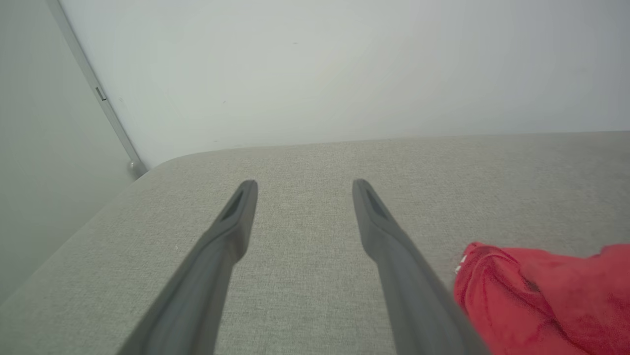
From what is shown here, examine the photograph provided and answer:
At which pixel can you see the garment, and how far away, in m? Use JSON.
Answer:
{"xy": [541, 291], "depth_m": 0.145}

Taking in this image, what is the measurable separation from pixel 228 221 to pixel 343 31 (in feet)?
1.840

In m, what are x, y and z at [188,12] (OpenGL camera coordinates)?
(-0.293, 0.361, -0.541)

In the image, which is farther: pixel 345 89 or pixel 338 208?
pixel 345 89

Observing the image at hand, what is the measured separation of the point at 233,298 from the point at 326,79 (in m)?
0.518

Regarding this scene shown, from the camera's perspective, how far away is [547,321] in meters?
0.144

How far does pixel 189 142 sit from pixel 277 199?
56.4 centimetres

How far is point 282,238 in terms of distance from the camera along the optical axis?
0.251 metres

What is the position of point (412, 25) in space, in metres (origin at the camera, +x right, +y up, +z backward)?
(0.210, 0.309, -0.512)

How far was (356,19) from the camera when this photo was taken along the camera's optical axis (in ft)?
1.694

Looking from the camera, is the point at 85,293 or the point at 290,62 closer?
the point at 85,293

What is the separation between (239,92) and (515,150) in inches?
23.60

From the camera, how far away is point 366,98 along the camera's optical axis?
604mm

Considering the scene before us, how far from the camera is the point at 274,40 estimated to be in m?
0.555

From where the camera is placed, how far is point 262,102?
2.103ft

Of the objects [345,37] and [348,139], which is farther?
[348,139]

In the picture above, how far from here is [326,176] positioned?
1.136 ft

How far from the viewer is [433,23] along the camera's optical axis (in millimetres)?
505
